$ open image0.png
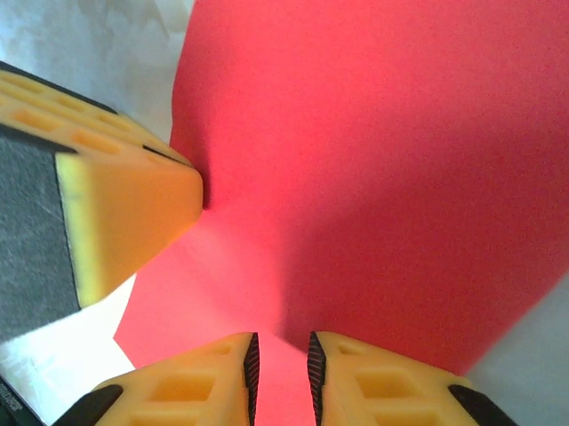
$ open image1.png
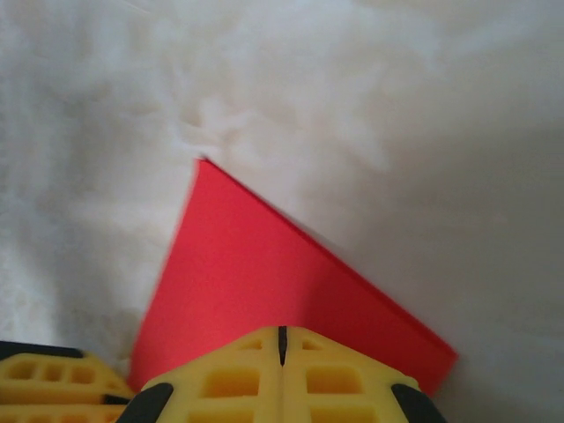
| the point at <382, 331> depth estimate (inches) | 3.4 |
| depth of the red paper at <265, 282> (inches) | 4.3 |
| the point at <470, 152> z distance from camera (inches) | 2.9 |
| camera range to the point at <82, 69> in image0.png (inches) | 4.9 |
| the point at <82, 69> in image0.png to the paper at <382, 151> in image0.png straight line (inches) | 4.5 |
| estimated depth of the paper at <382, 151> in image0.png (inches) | 2.8 |
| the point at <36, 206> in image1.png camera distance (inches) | 8.9 |
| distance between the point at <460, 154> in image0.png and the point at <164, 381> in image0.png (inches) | 2.8 |
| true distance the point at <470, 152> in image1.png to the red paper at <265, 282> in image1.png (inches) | 2.6 |
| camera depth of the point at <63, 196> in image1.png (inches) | 7.9 |
